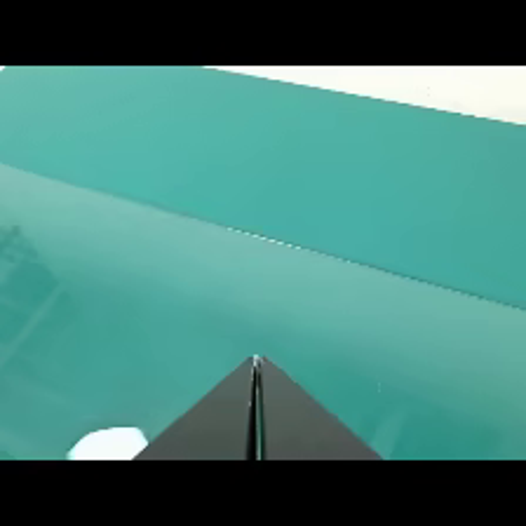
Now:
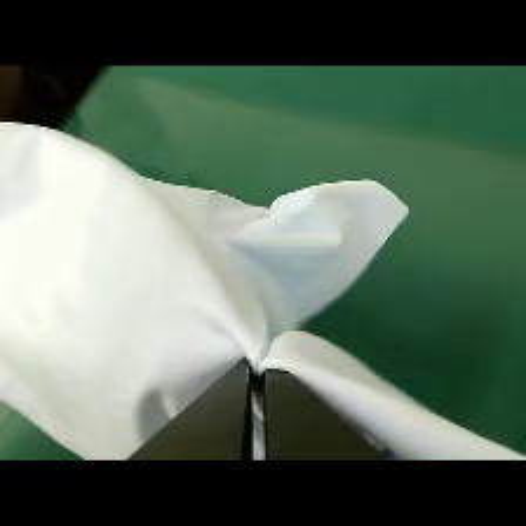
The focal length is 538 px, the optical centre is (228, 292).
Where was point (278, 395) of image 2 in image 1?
on the gripper
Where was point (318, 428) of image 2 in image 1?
on the gripper
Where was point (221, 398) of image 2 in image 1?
on the gripper
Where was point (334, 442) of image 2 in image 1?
on the gripper
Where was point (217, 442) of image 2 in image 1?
on the gripper
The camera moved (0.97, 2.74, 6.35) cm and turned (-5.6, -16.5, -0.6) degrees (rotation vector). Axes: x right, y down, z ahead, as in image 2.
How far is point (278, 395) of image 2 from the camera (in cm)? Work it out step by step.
Same point in image 1: it moves with the camera, so can't triangulate
Depth ≈ 13.4 cm
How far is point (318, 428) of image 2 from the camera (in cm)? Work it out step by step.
Same point in image 1: it moves with the camera, so can't triangulate
Depth ≈ 11.5 cm
